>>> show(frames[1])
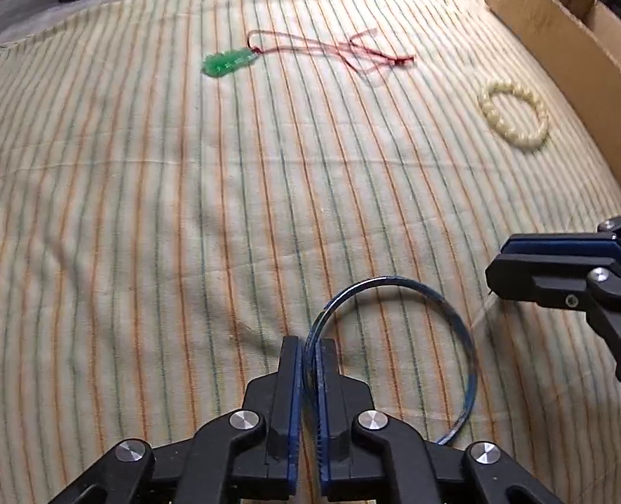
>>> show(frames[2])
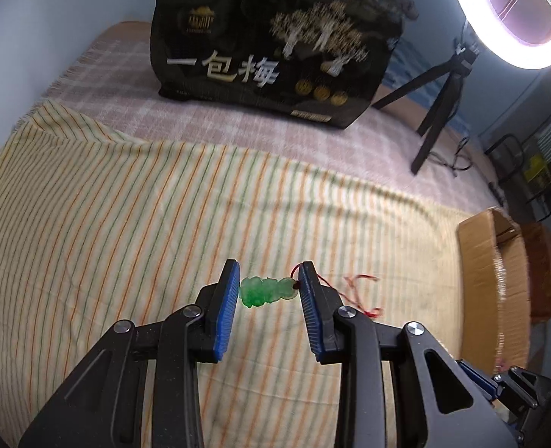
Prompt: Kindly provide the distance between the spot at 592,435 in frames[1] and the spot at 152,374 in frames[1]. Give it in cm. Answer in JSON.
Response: {"value_cm": 19.8}

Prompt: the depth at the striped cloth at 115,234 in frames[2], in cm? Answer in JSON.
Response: {"value_cm": 14.3}

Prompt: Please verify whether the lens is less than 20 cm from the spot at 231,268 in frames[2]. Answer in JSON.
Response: {"value": true}

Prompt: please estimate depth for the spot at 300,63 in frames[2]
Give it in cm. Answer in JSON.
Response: {"value_cm": 18.6}

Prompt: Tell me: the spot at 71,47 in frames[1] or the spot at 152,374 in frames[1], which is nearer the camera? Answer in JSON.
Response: {"value": "spot at 152,374 in frames[1]"}

